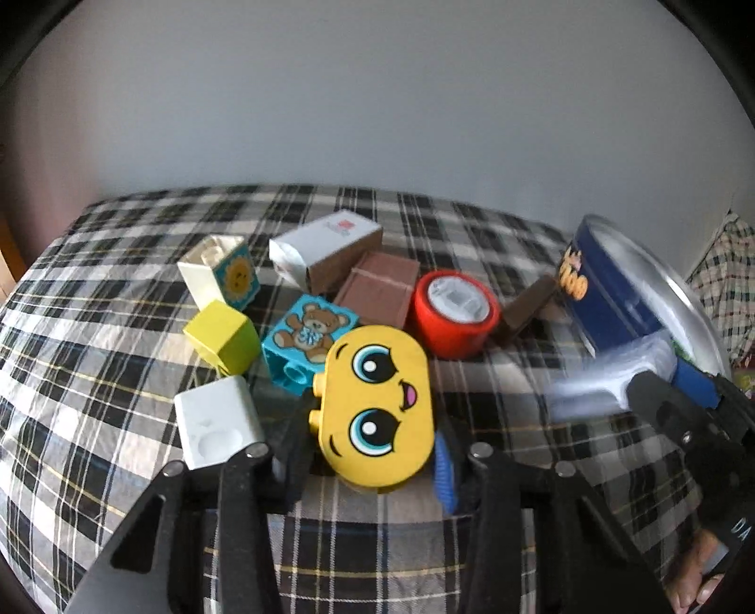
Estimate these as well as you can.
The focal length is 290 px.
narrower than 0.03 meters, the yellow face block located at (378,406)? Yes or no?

No

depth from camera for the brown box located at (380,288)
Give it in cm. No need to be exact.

About 18 centimeters

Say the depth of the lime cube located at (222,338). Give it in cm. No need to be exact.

About 12 centimeters

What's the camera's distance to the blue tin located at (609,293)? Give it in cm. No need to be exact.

About 16 centimeters

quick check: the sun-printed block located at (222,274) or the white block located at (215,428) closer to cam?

The white block

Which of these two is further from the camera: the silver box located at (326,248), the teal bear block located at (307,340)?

The silver box

